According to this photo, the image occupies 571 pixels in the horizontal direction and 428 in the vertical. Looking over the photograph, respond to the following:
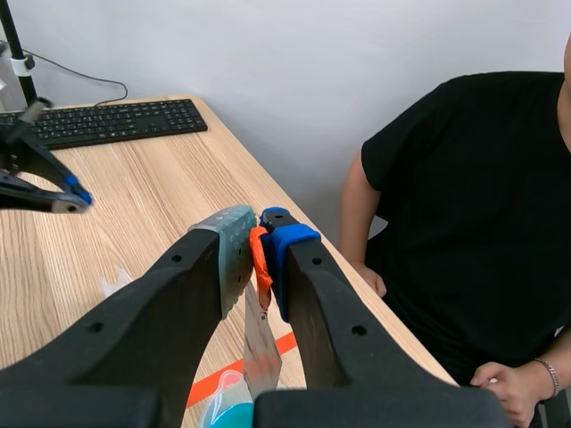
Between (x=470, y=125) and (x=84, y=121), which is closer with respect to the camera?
(x=470, y=125)

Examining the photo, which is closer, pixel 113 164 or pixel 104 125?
pixel 113 164

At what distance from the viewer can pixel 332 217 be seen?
107.5cm

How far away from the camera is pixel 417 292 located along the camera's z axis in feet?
2.20

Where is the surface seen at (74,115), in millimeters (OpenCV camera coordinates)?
(-429, -192, 684)

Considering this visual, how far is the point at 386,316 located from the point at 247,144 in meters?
0.60

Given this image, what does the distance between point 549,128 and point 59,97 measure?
3.573 ft

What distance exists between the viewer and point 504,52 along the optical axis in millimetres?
722

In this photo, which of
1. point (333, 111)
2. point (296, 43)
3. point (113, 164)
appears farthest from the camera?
point (333, 111)

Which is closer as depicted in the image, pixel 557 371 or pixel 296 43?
pixel 557 371

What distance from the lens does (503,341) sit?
0.62m

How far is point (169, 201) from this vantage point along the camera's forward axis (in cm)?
59.5

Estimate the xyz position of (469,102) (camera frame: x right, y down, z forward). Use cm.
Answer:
(30.3, -18.5, 58.6)

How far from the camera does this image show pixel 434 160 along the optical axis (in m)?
0.63

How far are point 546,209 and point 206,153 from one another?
60.4 cm

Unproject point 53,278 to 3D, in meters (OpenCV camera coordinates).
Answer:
(-0.310, 0.087, 0.449)

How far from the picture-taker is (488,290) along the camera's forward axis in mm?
603

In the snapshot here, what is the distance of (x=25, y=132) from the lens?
0.29 meters

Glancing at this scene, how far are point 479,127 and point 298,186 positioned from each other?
0.53 m

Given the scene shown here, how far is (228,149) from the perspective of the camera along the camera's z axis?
0.74 m

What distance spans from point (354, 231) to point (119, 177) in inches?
18.89

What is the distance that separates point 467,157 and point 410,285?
0.860 ft

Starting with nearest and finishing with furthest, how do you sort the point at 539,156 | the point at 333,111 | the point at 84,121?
the point at 539,156 < the point at 84,121 < the point at 333,111
